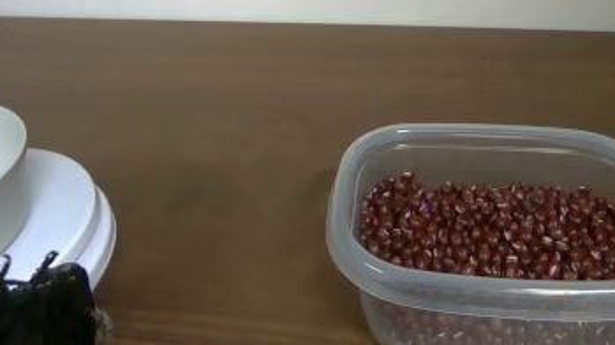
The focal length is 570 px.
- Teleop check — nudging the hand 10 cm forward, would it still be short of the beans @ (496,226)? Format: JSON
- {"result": true}
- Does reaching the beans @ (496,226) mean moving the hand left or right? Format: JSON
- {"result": "right"}
